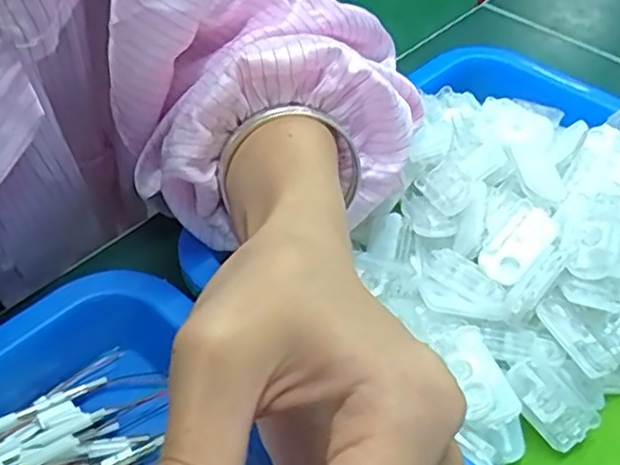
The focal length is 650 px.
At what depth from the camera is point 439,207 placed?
0.309m

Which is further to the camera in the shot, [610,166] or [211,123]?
[610,166]

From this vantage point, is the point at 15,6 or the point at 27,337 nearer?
the point at 15,6

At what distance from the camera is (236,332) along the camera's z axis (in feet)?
0.480

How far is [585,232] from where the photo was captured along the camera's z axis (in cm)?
28.0

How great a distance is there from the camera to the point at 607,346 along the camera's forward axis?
267 millimetres

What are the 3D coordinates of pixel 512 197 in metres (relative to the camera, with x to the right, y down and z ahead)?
(0.093, -0.016, 0.300)

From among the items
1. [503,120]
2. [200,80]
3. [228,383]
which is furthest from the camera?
[503,120]

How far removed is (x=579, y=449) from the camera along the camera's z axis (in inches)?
10.22

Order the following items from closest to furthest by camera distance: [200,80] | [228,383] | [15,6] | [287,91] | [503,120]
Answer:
[228,383] → [15,6] → [287,91] → [200,80] → [503,120]

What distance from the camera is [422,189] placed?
0.327 metres

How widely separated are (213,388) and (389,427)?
0.128ft

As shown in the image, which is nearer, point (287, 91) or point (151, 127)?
point (287, 91)

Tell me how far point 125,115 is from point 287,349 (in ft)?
0.629

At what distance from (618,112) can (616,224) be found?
4.87 inches

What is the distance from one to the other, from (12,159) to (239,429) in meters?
0.168

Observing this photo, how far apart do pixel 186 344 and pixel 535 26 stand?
481 mm

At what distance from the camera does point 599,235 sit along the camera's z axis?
0.903ft

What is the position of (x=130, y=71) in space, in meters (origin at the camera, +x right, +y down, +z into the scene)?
(-0.078, -0.070, 0.284)

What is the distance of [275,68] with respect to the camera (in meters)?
0.255

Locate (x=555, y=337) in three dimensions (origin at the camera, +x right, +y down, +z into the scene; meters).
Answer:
(0.099, 0.042, 0.263)

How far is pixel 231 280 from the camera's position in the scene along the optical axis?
0.160m

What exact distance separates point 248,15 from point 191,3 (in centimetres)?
3.7
